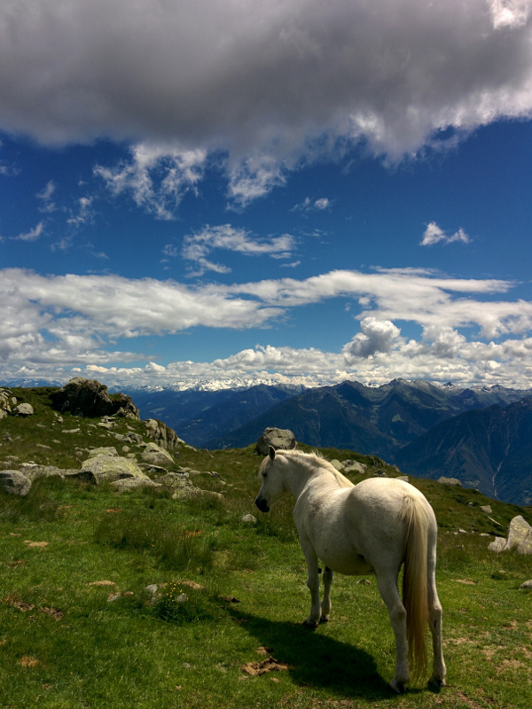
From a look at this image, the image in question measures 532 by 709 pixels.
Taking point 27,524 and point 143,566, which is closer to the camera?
point 143,566

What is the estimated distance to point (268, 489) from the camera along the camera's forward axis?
416 inches

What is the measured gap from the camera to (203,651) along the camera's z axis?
6824 mm

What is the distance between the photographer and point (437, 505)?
3903 cm

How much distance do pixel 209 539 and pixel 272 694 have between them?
27.1 ft

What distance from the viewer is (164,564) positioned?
10594 millimetres

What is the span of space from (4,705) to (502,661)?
847cm

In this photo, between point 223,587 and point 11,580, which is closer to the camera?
point 11,580

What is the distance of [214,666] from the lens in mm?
6410

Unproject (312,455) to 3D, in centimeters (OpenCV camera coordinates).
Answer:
(123, 269, 988)

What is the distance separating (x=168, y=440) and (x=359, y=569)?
51193 mm

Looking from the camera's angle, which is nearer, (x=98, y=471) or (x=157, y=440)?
(x=98, y=471)

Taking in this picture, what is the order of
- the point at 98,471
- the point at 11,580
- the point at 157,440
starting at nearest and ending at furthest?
the point at 11,580 → the point at 98,471 → the point at 157,440

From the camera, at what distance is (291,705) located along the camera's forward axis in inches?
216

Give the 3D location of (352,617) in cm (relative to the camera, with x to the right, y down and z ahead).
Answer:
(211, 643, 910)

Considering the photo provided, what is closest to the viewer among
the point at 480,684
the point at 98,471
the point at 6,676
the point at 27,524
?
the point at 6,676

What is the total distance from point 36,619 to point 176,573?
3.78m

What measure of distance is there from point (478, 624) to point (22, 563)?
11581 mm

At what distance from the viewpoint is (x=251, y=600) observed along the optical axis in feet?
31.4

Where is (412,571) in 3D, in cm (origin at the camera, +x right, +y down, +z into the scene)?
(242, 357, 613)

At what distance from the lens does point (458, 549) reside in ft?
59.6

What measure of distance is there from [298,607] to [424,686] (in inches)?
153

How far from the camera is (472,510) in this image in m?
39.9
